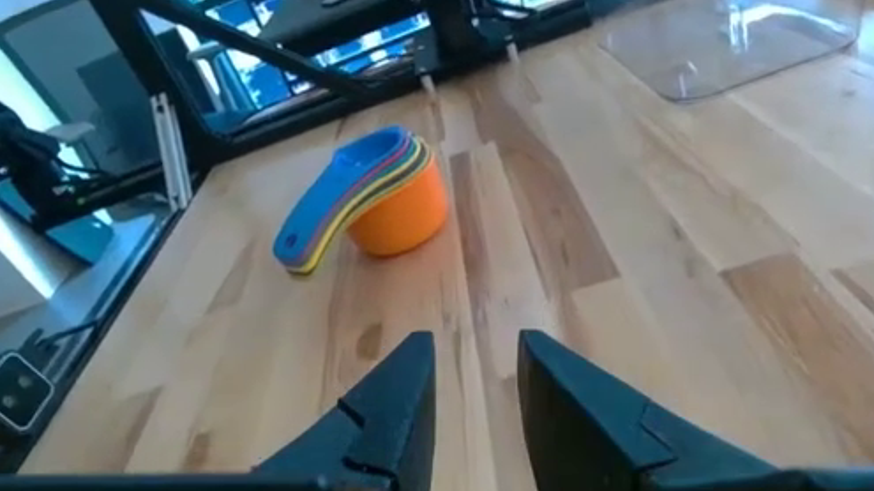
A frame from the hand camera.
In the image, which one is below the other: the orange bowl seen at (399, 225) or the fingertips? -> the fingertips
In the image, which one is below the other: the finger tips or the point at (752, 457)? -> the point at (752, 457)
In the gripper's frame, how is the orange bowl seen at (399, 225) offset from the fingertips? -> left 3.2 centimeters, down 6.4 centimeters, forward 28.9 centimeters
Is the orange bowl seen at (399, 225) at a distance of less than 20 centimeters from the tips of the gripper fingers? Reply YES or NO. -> NO
